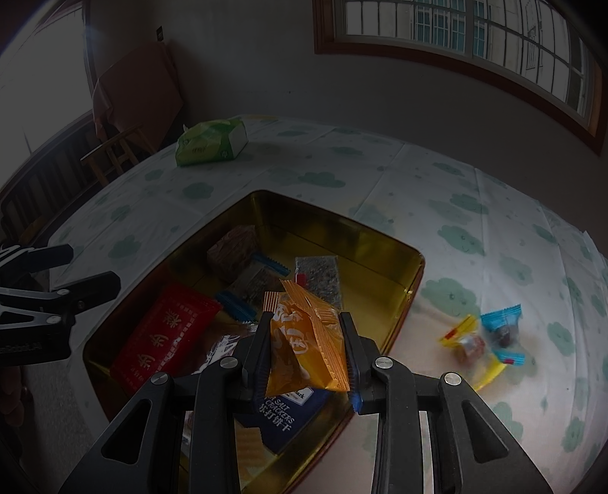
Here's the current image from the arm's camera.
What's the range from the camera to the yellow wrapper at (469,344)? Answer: 0.137 meters
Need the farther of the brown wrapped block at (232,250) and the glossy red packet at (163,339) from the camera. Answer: the brown wrapped block
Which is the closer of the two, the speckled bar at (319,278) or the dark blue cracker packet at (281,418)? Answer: the dark blue cracker packet
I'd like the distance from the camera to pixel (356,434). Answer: 0.124 meters
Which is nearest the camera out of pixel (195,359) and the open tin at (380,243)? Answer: pixel (195,359)
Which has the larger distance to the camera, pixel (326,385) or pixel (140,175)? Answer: pixel (140,175)
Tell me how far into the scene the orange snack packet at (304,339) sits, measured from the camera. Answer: 0.092 meters
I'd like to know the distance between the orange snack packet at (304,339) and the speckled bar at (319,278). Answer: 0.090 meters
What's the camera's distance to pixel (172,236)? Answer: 0.265 meters
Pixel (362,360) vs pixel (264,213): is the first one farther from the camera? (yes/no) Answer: no
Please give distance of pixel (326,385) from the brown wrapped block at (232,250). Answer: 0.147 meters
